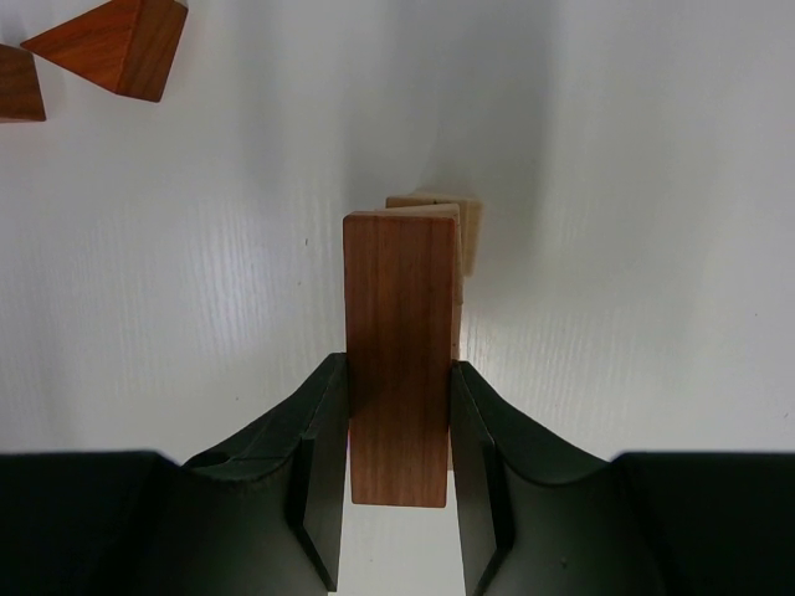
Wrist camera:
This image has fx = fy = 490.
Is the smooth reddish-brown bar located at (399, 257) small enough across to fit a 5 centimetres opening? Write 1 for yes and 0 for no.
1
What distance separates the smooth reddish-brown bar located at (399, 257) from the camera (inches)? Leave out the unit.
5.1
